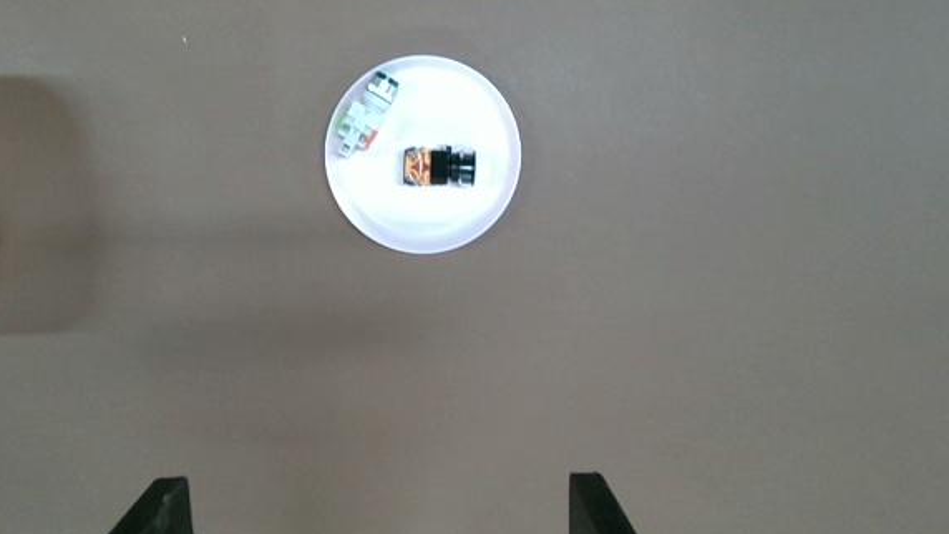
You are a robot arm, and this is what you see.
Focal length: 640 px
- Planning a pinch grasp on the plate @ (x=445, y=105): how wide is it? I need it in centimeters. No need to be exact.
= 18
